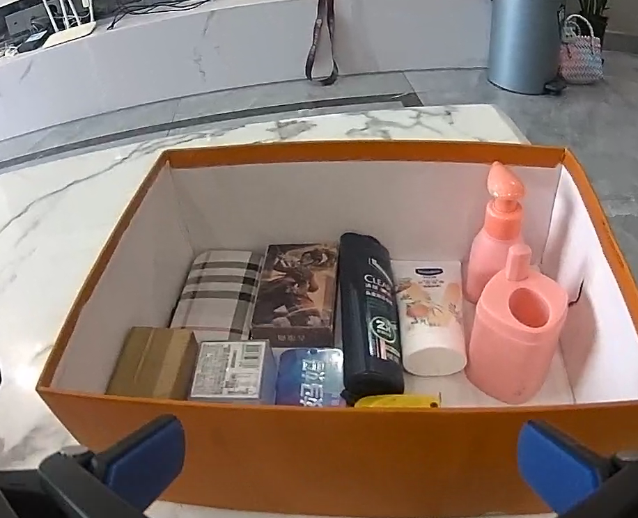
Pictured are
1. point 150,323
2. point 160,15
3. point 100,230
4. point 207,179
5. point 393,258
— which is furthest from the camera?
point 160,15

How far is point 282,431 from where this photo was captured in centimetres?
20.7

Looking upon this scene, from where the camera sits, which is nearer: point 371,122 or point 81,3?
point 371,122

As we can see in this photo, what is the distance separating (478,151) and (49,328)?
0.37m

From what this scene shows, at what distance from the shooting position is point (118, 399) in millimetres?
208

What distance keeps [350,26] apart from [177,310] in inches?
60.87

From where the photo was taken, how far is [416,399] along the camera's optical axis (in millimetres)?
295

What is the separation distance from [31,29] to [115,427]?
2068mm

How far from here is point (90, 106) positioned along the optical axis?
68.37 inches

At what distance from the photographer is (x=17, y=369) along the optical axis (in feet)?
1.24

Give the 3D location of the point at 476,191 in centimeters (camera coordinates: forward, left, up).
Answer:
(36.5, -11.4, 5.0)

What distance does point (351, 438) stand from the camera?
20.6cm

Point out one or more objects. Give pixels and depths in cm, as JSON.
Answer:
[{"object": "white tube", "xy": [432, 316], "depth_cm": 34.3}, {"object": "picture box", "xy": [296, 292], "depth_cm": 37.7}, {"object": "plaid case", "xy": [216, 292], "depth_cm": 38.7}, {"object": "black shampoo bottle", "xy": [370, 312], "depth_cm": 34.3}, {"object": "orange box", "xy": [362, 455], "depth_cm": 21.5}]

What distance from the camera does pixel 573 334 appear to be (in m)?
0.32

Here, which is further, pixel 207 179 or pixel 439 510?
pixel 207 179

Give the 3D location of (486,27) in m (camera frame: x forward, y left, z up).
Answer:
(1.665, -0.581, 0.837)

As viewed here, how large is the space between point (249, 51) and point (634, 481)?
181.2 centimetres

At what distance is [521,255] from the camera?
0.29m
